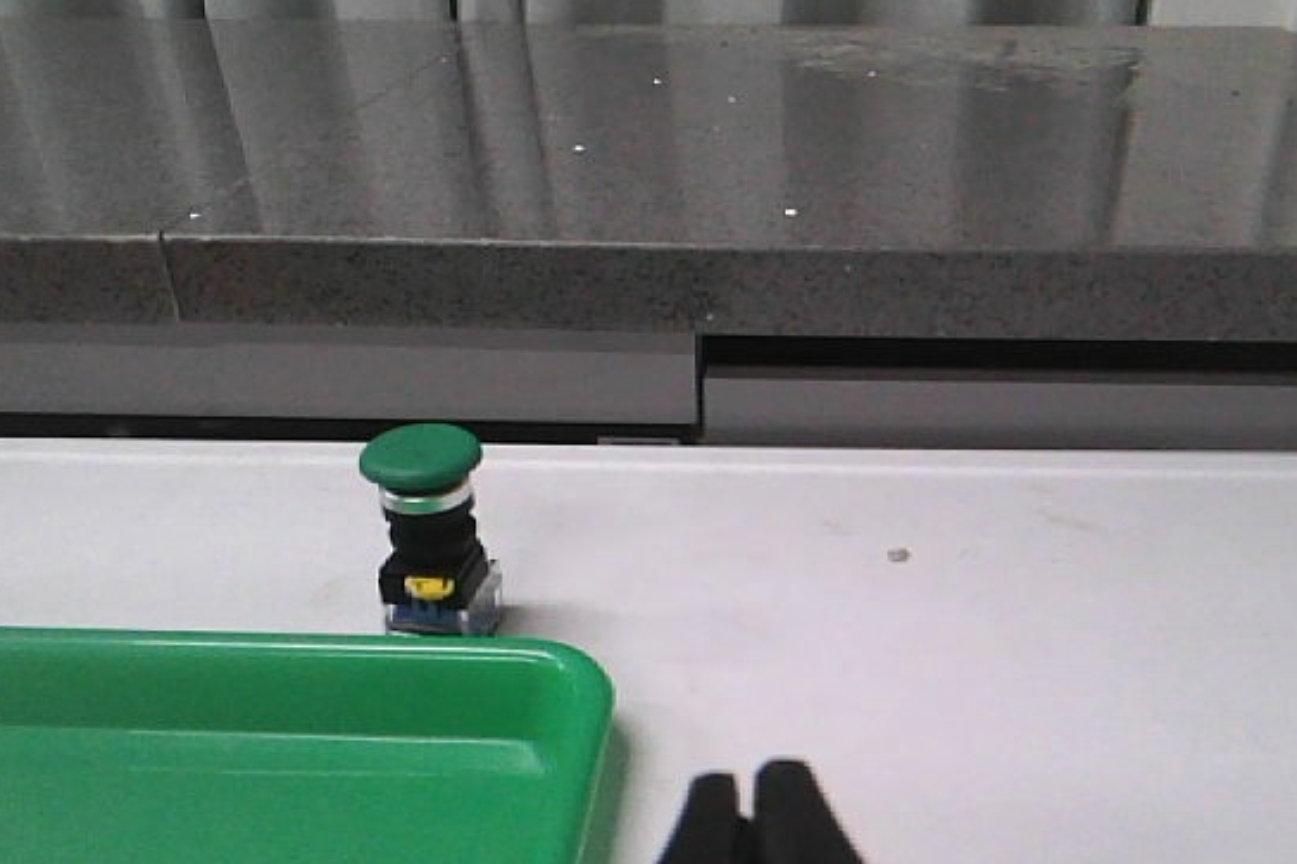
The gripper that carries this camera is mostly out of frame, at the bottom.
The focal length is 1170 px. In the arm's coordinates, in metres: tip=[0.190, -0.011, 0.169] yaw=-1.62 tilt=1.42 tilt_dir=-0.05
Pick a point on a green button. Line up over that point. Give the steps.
Green button: at (410, 458)
Spot straight below the gripper: below the image
Error right in the image ≈ -0.108 m
Error up in the image ≈ 0.251 m
Image right, in the arm's axes = (cos(yaw), sin(yaw)) = (cos(-1.62), sin(-1.62)) = (-0.049, -0.999)
Image up, in the arm's axes = (-sin(yaw), cos(yaw)) = (0.999, -0.049)
Move = error right * image right + error up * image up = -0.108 * (-0.049, -0.999) + 0.251 * (0.999, -0.049) = (0.256, 0.096) m
Goal = tip + move = (0.190, -0.011) + (0.256, 0.096) = (0.446, 0.085) m
Distance to move = sqrt(0.256^2 + 0.096^2) = 0.273 m
Lined up already (within 0.02 m)? 0.273 >= 0.02, so no
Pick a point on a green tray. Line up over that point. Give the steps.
Green tray: at (284, 855)
Spot straight below the gripper: below the image
Error right in the image ≈ -0.131 m
Error up in the image ≈ 0.158 m
Image right, in the arm's axes = (cos(yaw), sin(yaw)) = (cos(-1.62), sin(-1.62)) = (-0.049, -0.999)
Image up, in the arm's axes = (-sin(yaw), cos(yaw)) = (0.999, -0.049)
Move = error right * image right + error up * image up = -0.131 * (-0.049, -0.999) + 0.158 * (0.999, -0.049) = (0.164, 0.123) m
Goal = tip + move = (0.190, -0.011) + (0.164, 0.123) = (0.354, 0.112) m
Distance to move = sqrt(0.164^2 + 0.123^2) = 0.205 m
Lined up already (within 0.02 m)? 0.205 >= 0.02, so no
